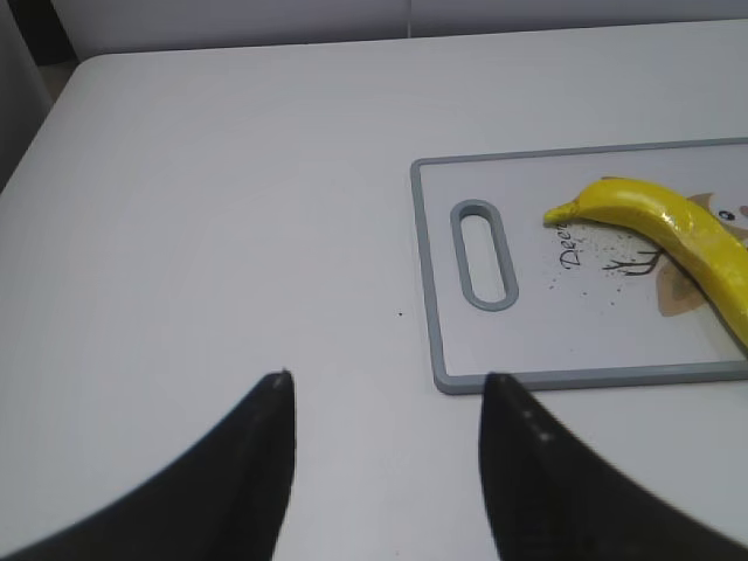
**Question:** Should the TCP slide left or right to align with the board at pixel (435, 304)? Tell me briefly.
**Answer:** From what I can see, right.

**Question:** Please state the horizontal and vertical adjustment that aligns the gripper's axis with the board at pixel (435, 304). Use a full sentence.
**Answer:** It's 3.8 cm right and 10.0 cm down in the gripper's frame.

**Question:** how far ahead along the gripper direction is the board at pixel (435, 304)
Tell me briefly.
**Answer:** 27.4 cm or so.

